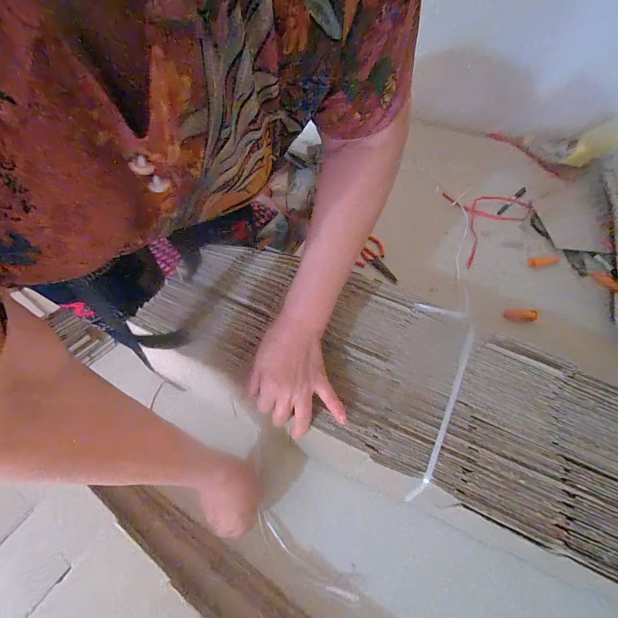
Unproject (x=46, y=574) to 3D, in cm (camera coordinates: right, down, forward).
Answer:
(-29.5, 29.8, 32.8)

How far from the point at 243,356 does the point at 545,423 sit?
1.231 feet

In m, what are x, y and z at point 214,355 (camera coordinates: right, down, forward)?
(-0.131, 0.065, 0.405)

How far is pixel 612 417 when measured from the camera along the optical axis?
1.100ft

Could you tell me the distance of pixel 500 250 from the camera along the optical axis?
663 millimetres

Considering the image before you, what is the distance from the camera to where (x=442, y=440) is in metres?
0.332

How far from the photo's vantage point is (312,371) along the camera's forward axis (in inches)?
13.22

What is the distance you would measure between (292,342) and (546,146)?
0.900 m

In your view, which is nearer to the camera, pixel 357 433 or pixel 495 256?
pixel 357 433

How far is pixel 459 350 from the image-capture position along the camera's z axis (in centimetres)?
39.1

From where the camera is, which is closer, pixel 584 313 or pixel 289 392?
pixel 289 392

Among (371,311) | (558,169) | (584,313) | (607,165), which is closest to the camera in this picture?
(371,311)

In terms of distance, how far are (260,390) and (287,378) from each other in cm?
3.7

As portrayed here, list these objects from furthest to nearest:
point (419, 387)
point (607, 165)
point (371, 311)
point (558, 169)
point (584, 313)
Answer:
point (558, 169) > point (607, 165) > point (584, 313) > point (371, 311) > point (419, 387)

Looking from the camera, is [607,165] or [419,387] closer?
[419,387]

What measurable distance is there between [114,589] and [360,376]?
35.9cm

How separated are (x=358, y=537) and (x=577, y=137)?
0.952 metres

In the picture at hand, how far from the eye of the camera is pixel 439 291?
59.9cm

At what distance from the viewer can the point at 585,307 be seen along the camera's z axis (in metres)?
0.547

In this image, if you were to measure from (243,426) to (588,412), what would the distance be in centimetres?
44.9

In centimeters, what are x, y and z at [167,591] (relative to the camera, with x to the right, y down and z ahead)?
(-15.3, 30.4, 31.6)

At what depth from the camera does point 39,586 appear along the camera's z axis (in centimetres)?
32.2

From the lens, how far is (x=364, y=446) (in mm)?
331
